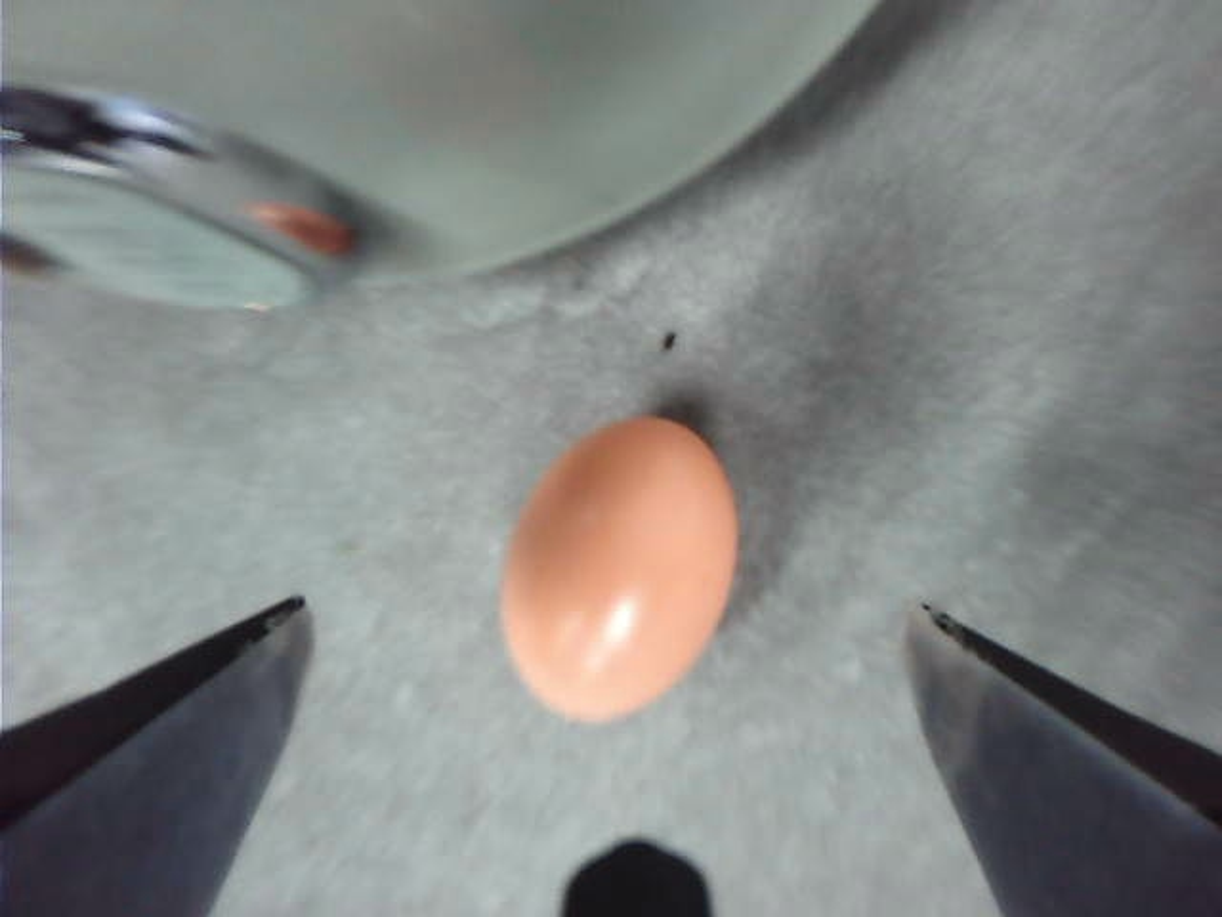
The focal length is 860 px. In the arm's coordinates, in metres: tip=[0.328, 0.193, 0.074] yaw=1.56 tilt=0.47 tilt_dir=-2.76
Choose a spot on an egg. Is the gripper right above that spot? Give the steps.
Egg: at (623, 566)
Spot straight below the gripper: (641, 611)
Error right in the picture ≈ -0.004 m
Error up in the picture ≈ 0.007 m
Picture right, in the arm's axes = (cos(yaw), sin(yaw)) = (cos(1.56), sin(1.56)) = (0.011, 1.000)
Picture up, in the arm's axes = (-sin(yaw), cos(yaw)) = (-1.000, 0.011)
Move = error right × picture right + error up × picture up = -0.004 × (0.011, 1.000) + 0.007 × (-1.000, 0.011) = (-0.007, -0.004) m
Target = tip + move = (0.328, 0.193) + (-0.007, -0.004) = (0.321, 0.189) m
Length of the move = √((-0.007)² + (-0.004)²) = 0.008 m
Lined up (within 0.02 m)? 0.008 < 0.02, so yes
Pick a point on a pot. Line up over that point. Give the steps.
Pot: at (573, 117)
Spot straight below the gripper: (641, 611)
Error right in the picture ≈ -0.003 m
Error up in the picture ≈ 0.067 m
Picture right, in the arm's axes = (cos(yaw), sin(yaw)) = (cos(1.56), sin(1.56)) = (0.011, 1.000)
Picture up, in the arm's axes = (-sin(yaw), cos(yaw)) = (-1.000, 0.011)
Move = error right × picture right + error up × picture up = -0.003 × (0.011, 1.000) + 0.067 × (-1.000, 0.011) = (-0.067, -0.002) m
Target = tip + move = (0.328, 0.193) + (-0.067, -0.002) = (0.261, 0.191) m
Length of the move = √((-0.067)² + (-0.002)²) = 0.067 m
Lined up before moving (within 0.02 m)? 0.067 ≥ 0.02, so no
